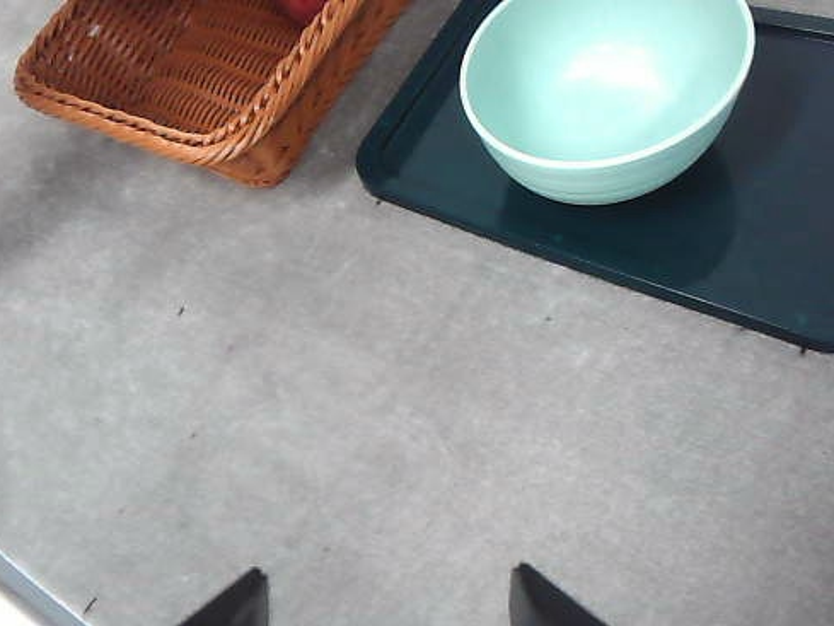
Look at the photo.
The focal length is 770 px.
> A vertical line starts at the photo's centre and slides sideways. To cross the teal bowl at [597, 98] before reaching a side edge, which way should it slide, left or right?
Right
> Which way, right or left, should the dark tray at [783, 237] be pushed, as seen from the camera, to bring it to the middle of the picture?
Left
